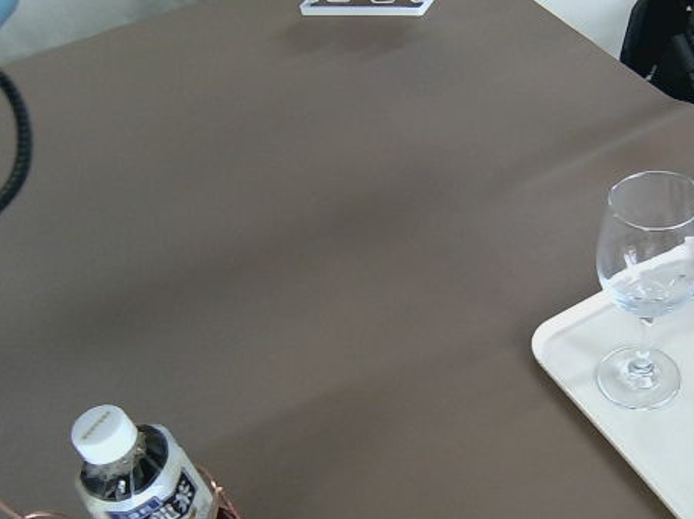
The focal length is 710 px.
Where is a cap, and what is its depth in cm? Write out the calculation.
Position in the image: (103, 432)
Edge pixels: (83, 414), (123, 454)
Size in the image = √((123 - 83)² + (454 - 414)²) = 57 px
Real size ≈ 3.2 cm
Distance from the camera = focal length · real size / size in the image = 710 · 3.2 / 57 = 39.9 cm
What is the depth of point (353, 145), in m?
0.930
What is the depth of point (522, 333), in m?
0.673
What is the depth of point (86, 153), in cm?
101.6
